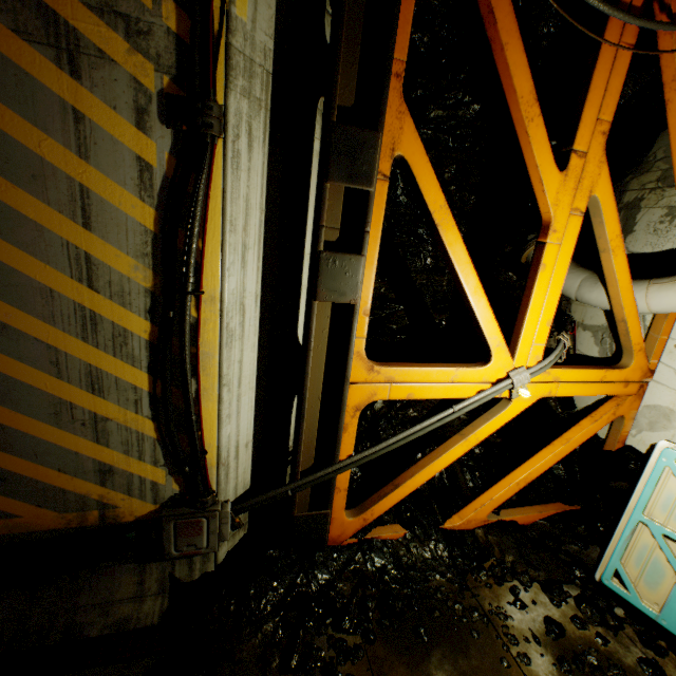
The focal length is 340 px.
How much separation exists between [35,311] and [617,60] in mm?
5781

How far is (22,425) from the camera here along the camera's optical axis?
2887mm

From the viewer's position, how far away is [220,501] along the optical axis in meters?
3.58

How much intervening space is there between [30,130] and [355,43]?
2545mm

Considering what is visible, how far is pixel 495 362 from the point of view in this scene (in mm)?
4078

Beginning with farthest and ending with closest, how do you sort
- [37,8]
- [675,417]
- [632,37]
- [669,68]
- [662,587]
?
[675,417] → [662,587] → [669,68] → [632,37] → [37,8]

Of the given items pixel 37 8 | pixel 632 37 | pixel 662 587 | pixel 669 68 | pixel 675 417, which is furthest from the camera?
pixel 675 417

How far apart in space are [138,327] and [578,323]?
6779 millimetres

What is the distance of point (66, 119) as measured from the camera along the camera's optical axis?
2377 mm

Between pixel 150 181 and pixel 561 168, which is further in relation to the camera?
pixel 561 168

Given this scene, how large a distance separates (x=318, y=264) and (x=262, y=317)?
0.86 meters

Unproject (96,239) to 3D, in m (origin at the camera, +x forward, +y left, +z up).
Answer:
(2.63, 1.88, 0.77)

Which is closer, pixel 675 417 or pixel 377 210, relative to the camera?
pixel 377 210

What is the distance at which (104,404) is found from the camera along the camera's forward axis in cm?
301

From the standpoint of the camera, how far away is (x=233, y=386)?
3.37 metres

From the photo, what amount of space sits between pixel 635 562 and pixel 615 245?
3.80m

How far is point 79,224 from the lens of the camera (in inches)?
101

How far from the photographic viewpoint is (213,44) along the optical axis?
2432 millimetres

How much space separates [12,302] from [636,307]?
21.9 feet

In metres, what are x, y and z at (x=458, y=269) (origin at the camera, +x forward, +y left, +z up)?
(3.57, -1.28, 0.72)

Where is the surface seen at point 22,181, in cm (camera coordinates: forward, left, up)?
(241, 225, 112)

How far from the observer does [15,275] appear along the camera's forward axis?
8.41 ft
